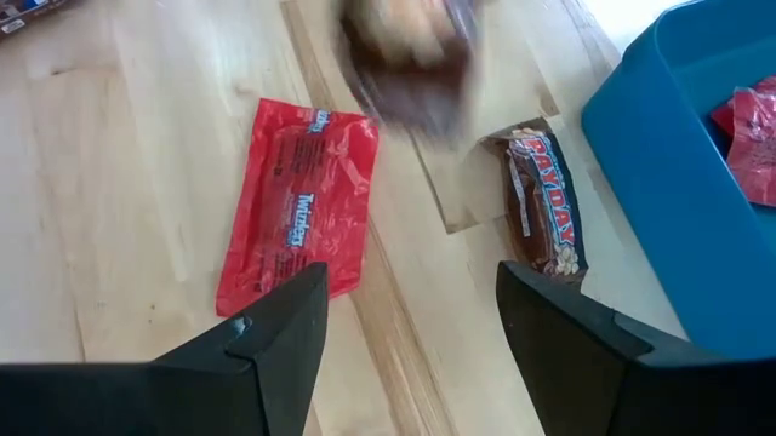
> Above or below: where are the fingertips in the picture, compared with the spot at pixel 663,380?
above
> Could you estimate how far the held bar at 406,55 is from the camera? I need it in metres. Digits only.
0.221
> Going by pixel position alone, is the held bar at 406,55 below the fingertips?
no
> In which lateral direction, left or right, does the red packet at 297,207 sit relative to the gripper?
left
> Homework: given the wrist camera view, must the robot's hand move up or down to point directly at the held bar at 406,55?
up
